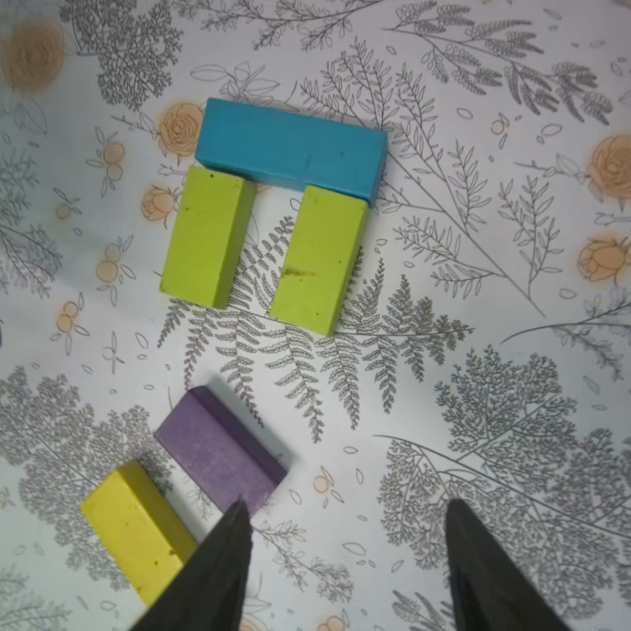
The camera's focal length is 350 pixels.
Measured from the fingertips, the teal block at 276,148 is 14.8 cm away.
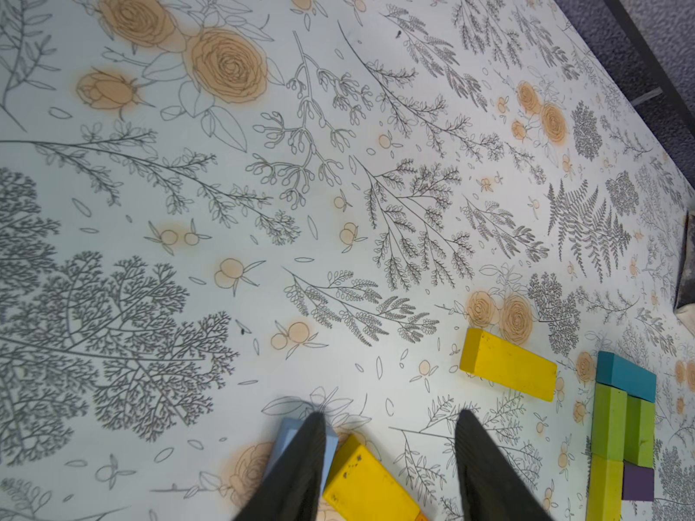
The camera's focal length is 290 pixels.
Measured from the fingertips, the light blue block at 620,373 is 30.8 cm away.
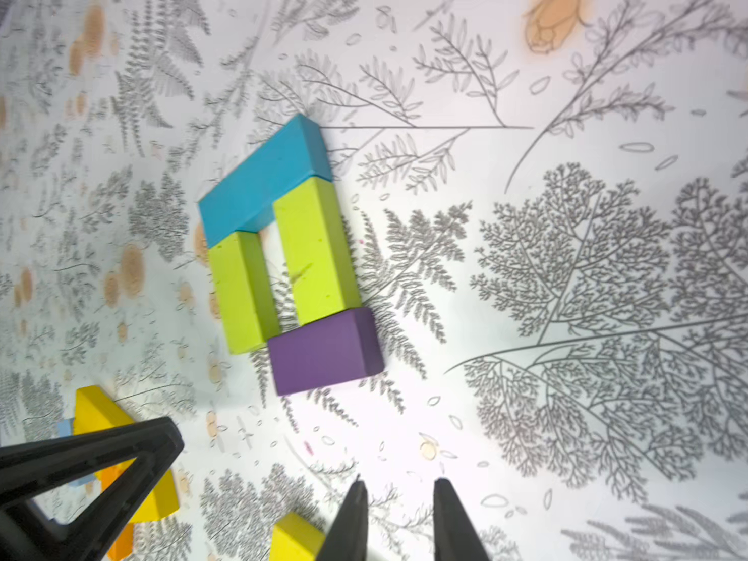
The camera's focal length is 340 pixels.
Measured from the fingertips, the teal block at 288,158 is 14.4 cm away.
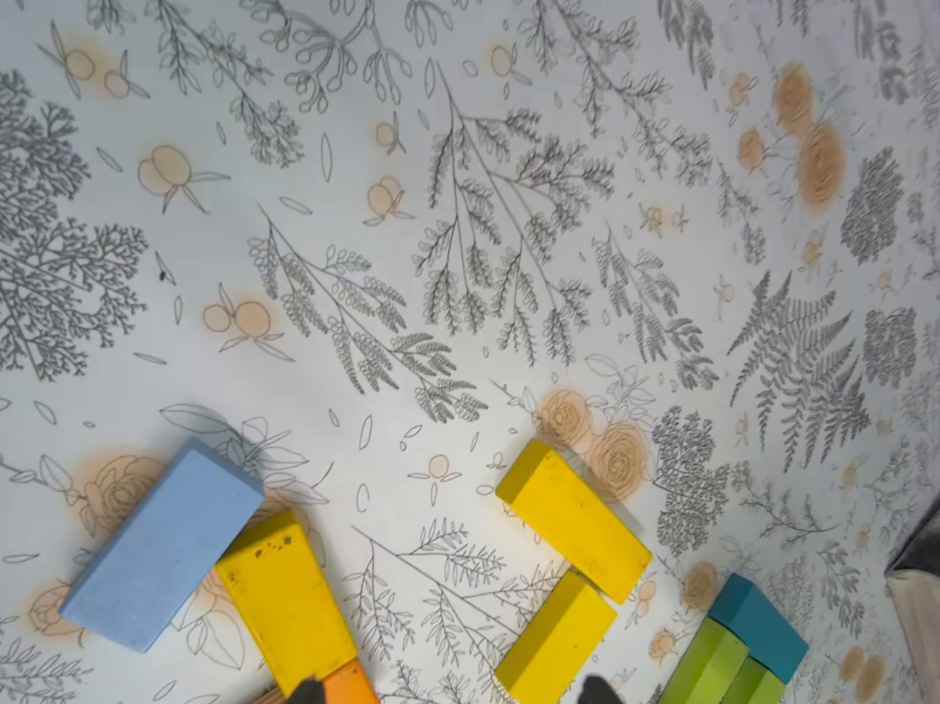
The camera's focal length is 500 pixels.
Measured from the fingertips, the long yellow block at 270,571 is 9.9 cm away.
